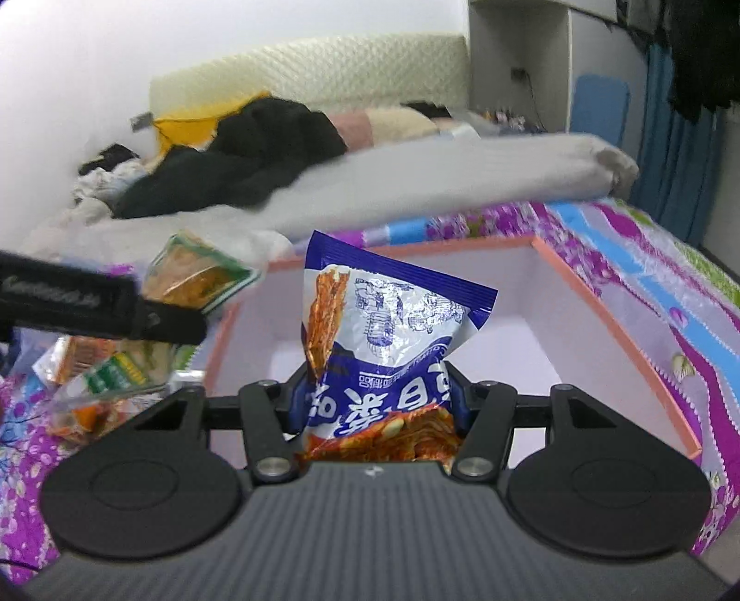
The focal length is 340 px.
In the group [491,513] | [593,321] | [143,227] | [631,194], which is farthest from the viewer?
[631,194]

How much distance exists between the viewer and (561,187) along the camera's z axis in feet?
2.267

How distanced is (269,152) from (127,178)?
21.58 inches

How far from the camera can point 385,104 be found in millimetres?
1666

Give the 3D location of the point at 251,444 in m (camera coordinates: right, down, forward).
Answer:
(-0.026, 0.033, 0.063)

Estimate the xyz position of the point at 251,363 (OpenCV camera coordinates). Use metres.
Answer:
(-0.126, 0.078, 0.328)

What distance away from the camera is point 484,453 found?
0.061 meters

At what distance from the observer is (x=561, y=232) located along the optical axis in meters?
0.573

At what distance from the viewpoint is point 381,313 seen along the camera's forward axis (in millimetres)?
142

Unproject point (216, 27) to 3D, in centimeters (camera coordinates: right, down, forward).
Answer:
(-87.1, -141.8, 132.3)

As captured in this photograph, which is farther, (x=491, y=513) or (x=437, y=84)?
(x=437, y=84)

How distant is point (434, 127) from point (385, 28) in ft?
3.231

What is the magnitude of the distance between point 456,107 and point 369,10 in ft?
2.466

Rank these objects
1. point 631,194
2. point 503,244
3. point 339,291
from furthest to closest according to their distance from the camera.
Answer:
point 631,194
point 503,244
point 339,291

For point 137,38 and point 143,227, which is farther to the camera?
point 137,38

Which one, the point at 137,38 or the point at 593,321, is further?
the point at 137,38

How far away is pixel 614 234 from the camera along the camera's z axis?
1.925 feet

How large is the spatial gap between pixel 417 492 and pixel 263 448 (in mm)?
32

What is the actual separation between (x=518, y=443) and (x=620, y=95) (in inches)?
63.83

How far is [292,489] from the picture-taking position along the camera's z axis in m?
0.050

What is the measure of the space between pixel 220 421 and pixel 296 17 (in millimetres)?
2012

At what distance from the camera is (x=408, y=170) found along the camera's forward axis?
0.729 meters

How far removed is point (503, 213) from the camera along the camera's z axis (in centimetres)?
60.4
